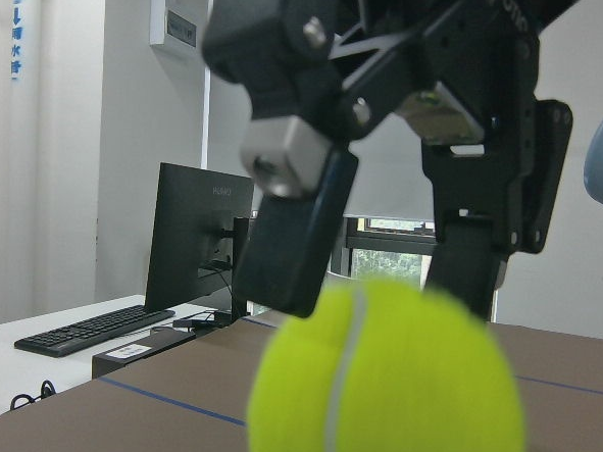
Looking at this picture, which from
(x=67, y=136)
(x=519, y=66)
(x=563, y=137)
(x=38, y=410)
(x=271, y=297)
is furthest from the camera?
(x=67, y=136)

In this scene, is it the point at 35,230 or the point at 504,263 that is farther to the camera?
the point at 35,230

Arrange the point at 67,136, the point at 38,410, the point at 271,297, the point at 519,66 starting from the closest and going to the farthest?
the point at 271,297 < the point at 519,66 < the point at 38,410 < the point at 67,136

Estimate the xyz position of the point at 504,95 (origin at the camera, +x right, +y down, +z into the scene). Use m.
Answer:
(0.069, -0.044, 0.161)

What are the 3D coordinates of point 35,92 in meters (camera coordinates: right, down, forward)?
(-1.310, -0.658, 2.332)

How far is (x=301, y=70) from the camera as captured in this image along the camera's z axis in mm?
99

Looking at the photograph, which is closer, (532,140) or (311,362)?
(311,362)

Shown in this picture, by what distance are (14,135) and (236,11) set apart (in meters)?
2.709

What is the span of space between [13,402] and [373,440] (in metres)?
0.772

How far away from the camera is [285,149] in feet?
0.329

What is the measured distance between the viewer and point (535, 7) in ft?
0.506

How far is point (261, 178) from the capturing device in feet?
0.358

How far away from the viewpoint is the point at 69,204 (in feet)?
7.544

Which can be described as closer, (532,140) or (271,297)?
(271,297)

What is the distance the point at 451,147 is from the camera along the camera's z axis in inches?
7.47

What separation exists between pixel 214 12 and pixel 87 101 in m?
2.417

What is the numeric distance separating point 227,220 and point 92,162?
1.279 m

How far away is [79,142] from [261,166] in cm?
243.5

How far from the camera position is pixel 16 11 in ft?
7.757

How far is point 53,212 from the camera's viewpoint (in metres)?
2.338

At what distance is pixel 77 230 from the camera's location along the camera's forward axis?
228.9 centimetres

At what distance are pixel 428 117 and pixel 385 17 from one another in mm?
45

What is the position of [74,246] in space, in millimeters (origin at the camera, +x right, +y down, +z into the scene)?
(-1097, 99, 2297)
